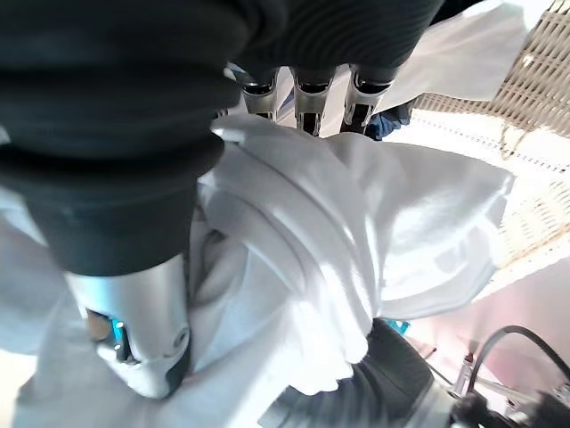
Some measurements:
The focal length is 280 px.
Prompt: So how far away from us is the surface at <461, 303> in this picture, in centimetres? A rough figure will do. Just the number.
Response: 13

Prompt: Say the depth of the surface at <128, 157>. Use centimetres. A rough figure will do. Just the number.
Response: 5

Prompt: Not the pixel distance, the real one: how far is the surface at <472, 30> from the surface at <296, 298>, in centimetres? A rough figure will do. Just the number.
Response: 31

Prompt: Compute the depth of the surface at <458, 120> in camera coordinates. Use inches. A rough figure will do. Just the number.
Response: 14

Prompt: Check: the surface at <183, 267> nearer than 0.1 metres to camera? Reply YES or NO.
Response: YES.

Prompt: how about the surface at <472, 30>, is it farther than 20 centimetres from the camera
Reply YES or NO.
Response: YES.

